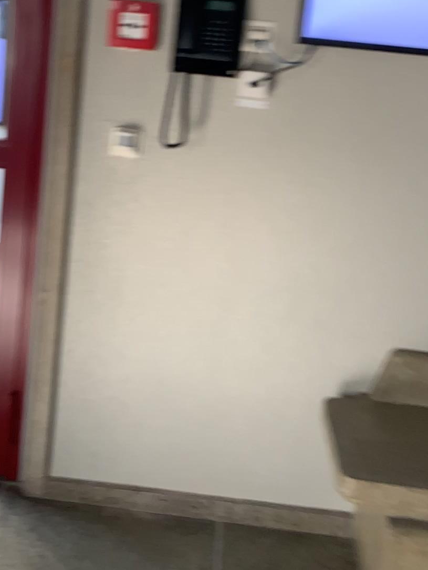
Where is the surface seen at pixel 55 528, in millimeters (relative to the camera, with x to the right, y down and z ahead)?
(-470, 718, 2580)

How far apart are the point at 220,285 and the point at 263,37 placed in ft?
2.44

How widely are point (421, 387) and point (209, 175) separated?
888 mm

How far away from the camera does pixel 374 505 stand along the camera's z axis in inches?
85.2

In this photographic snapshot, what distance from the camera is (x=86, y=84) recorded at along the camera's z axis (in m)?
2.41

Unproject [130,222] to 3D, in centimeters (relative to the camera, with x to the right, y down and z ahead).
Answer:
(-25, -19, 253)

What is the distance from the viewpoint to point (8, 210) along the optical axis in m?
2.58

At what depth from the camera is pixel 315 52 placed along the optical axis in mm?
2374

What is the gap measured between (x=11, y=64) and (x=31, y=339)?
84cm

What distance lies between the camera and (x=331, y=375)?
2630mm

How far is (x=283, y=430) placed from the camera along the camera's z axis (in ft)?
8.81

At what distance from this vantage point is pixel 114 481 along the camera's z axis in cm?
274

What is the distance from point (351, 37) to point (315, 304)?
80 cm

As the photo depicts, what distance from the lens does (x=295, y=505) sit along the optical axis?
2.76 metres

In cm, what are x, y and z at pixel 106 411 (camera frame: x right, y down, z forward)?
(-34, 39, 269)

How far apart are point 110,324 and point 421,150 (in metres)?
1.06

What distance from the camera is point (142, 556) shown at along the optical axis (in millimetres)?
2496
